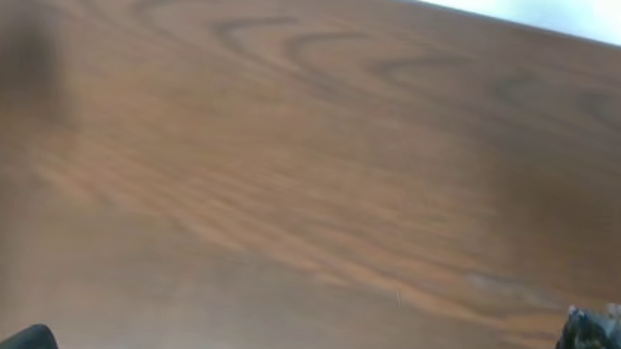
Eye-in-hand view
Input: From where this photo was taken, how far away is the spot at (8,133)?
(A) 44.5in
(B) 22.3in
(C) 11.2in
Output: (B)
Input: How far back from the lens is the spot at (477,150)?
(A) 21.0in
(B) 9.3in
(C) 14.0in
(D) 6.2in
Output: (A)
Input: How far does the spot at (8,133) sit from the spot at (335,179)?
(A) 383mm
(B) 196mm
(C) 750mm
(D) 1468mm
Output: (A)
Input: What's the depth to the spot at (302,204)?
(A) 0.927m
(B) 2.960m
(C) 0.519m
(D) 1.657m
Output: (C)
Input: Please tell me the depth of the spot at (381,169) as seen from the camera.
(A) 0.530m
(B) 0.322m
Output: (A)
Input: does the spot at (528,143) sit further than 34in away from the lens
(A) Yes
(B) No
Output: (B)
